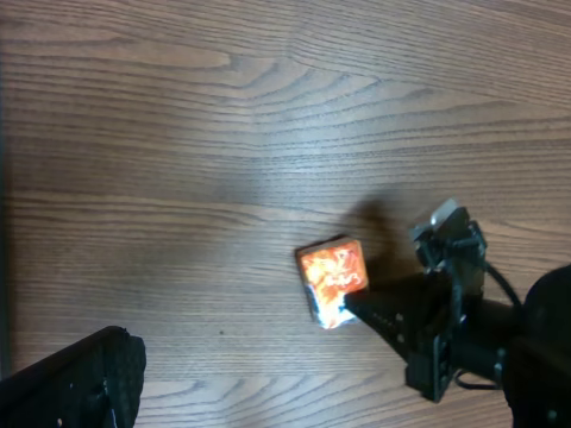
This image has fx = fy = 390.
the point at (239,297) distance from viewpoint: 13.7 in
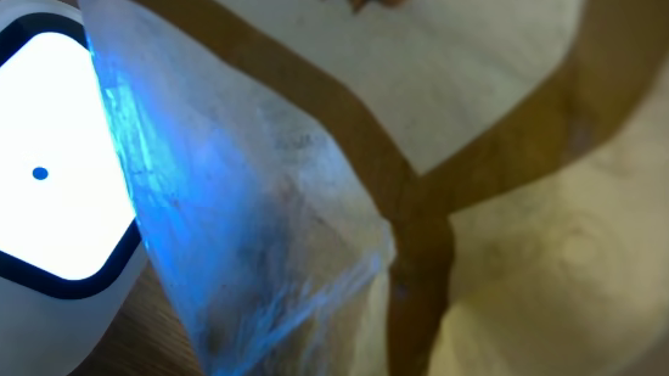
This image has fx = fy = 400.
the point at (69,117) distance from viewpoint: 5.2 in
